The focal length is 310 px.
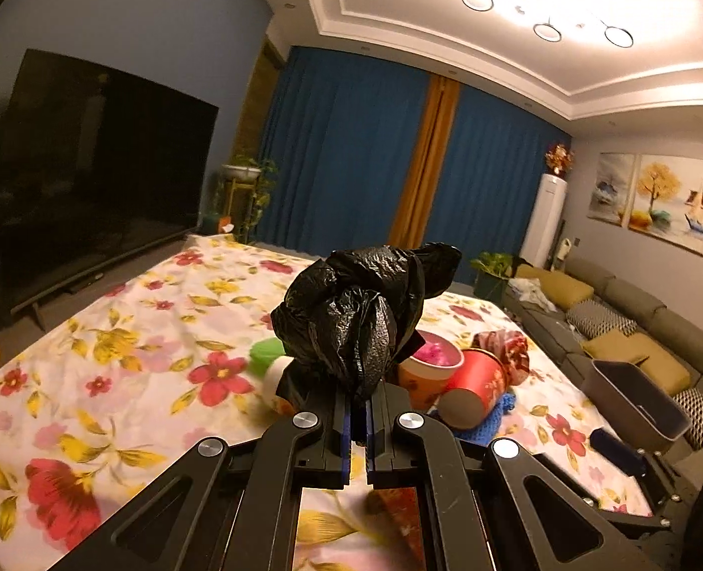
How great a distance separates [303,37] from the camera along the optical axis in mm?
2444

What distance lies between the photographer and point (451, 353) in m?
0.294

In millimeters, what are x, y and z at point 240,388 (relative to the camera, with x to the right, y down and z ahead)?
(-112, 103, 279)

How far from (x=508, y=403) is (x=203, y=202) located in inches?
92.01

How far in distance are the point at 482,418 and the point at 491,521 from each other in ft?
0.814

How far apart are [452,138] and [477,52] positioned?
1.084 meters

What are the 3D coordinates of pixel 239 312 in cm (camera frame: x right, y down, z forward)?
(-16.3, 3.9, 42.3)

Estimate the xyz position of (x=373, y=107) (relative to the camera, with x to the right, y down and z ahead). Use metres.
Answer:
(0.233, -1.969, 2.946)

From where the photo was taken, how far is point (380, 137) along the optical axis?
3060 millimetres

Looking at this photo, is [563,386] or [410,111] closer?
[563,386]

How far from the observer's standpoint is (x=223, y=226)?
195.4 cm

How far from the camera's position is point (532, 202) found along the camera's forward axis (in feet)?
10.422

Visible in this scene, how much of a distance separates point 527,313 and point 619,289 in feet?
3.172

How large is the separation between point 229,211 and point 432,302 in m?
1.981

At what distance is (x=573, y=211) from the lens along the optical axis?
2.853 meters

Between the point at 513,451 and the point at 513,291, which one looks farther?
the point at 513,291

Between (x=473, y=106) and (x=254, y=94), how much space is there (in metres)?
2.406

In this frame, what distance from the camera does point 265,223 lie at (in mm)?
3381

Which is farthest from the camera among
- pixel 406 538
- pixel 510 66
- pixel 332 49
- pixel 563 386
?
pixel 332 49

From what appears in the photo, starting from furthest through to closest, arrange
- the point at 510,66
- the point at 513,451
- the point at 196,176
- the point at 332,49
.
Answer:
the point at 332,49 > the point at 510,66 > the point at 196,176 > the point at 513,451

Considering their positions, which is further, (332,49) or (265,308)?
(332,49)

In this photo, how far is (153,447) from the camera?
179 millimetres

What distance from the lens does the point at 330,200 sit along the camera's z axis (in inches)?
129.66
